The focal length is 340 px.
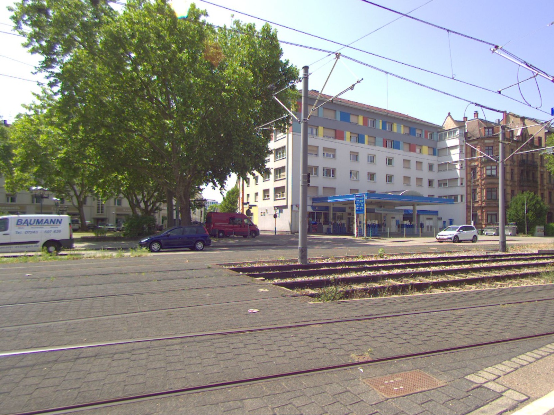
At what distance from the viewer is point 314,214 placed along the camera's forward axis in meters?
48.7

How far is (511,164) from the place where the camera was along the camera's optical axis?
57.8 metres

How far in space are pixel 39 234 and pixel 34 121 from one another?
46.2 feet

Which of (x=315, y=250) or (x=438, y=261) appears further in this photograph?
(x=315, y=250)

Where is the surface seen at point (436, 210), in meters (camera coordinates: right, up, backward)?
(29.34, -0.56, -61.53)

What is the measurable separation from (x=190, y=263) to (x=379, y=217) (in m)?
47.1

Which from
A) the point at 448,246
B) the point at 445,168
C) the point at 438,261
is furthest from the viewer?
the point at 445,168

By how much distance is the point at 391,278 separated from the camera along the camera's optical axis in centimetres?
929

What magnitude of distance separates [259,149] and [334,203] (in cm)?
2384

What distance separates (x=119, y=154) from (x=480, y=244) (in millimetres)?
29228

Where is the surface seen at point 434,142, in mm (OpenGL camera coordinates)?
(29011, 11514, -61924)

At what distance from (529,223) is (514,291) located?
53110mm

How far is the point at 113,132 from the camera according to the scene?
85.9 feet

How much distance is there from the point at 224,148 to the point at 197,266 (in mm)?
19310

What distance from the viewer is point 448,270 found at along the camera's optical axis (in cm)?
1092

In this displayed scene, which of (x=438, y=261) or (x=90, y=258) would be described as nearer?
(x=90, y=258)

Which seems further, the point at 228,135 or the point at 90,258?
the point at 228,135

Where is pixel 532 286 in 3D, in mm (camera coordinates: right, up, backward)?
(5714, -1698, -7390)

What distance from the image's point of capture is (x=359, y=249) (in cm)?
1760

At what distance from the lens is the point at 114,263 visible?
11.1 m

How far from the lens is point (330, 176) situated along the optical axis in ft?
165

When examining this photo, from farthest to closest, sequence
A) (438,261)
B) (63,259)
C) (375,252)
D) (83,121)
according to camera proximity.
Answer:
(83,121) > (375,252) > (438,261) > (63,259)

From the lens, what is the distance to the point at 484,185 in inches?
2170
